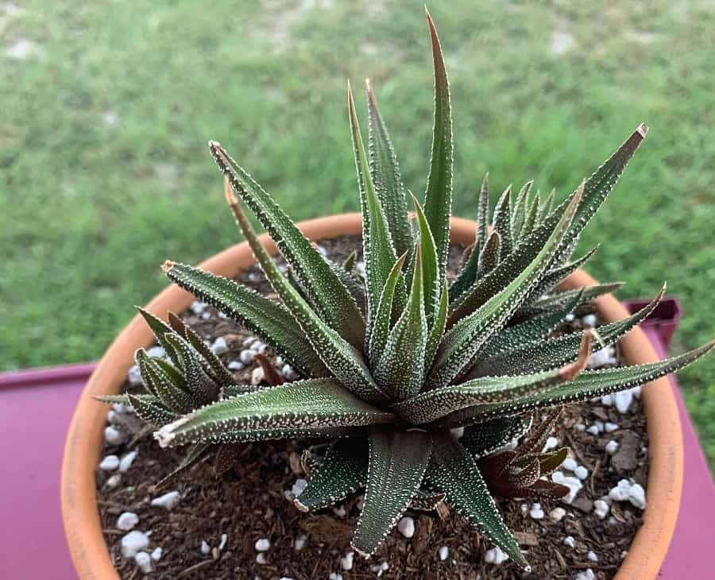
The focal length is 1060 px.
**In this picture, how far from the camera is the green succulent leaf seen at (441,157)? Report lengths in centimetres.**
32.1 centimetres.

